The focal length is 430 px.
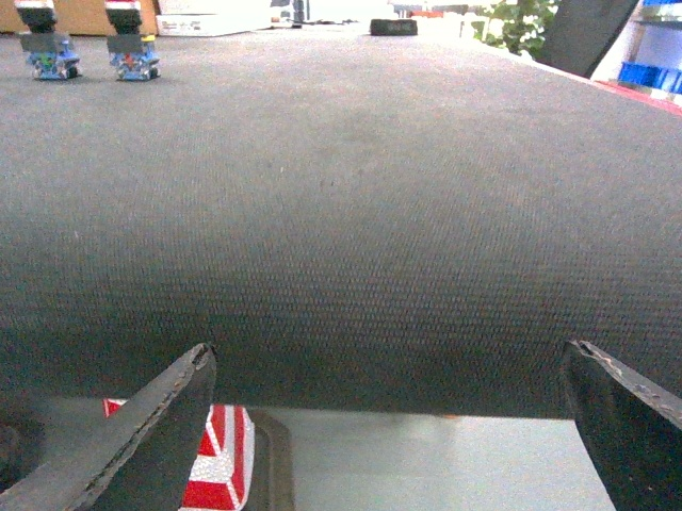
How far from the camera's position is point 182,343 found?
13.2cm

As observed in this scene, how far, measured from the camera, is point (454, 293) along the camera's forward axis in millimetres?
130

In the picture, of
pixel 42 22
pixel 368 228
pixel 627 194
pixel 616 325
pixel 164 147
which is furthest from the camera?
pixel 42 22

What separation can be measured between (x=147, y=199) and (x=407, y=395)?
0.124 meters

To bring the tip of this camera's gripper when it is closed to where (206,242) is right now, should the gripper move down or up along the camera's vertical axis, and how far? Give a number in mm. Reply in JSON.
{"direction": "up", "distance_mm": 31}

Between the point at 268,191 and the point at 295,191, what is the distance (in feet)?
0.037

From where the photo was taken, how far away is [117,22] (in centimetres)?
34.3

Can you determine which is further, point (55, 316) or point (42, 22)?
point (42, 22)

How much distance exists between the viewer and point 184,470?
0.283ft

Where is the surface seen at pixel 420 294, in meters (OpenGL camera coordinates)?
(0.022, -0.009, -0.129)

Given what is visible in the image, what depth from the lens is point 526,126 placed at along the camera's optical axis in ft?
0.904

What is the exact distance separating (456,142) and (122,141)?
18.3 cm

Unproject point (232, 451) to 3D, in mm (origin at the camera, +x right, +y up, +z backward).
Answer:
(-206, -336, -764)

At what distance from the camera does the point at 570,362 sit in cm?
10.6

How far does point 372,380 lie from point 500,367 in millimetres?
41

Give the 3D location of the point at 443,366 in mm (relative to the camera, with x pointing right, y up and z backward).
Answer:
(32, -35, -146)

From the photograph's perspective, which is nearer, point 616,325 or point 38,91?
point 616,325

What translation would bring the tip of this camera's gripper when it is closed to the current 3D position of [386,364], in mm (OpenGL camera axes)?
(4, -12, -48)

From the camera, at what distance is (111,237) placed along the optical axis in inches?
5.83

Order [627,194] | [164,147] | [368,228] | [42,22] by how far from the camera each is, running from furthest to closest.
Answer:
1. [42,22]
2. [164,147]
3. [627,194]
4. [368,228]

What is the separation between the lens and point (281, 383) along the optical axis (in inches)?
5.44

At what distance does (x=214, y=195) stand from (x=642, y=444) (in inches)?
6.08

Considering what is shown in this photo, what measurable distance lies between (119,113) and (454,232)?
25.3cm

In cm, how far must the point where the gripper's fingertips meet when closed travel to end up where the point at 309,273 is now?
4.3

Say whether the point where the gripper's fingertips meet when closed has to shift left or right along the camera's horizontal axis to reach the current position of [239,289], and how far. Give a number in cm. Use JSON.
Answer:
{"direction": "left", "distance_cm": 4.3}

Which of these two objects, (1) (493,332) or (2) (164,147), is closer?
(1) (493,332)

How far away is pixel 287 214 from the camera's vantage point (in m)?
0.158
